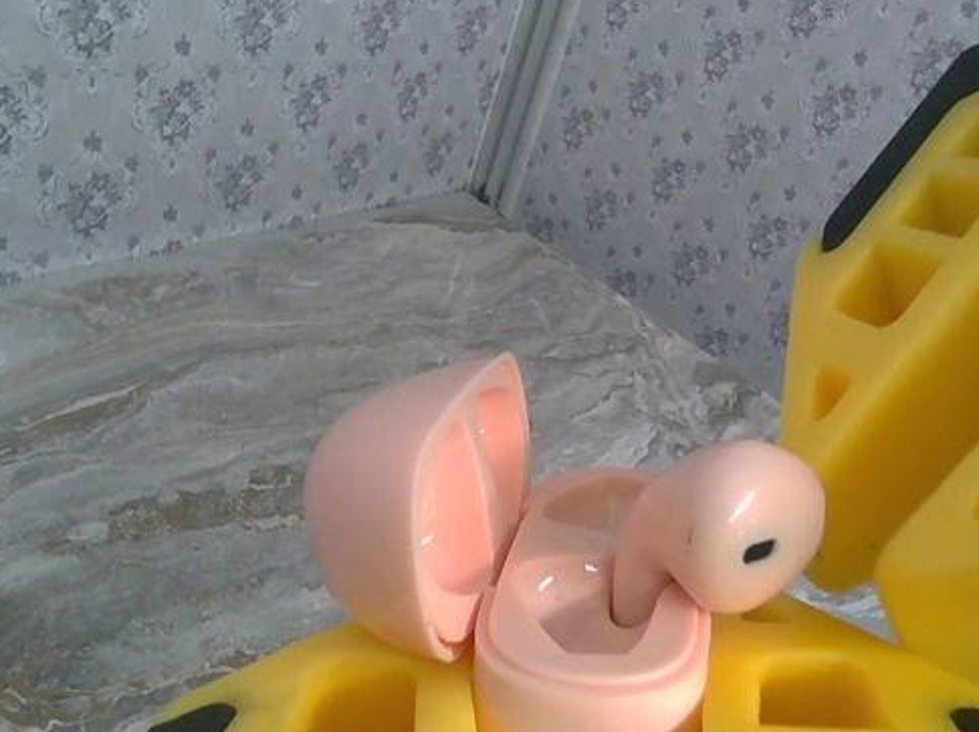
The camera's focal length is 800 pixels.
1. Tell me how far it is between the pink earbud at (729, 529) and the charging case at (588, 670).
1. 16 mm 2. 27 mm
1
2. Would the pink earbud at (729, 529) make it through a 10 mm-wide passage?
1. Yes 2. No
2
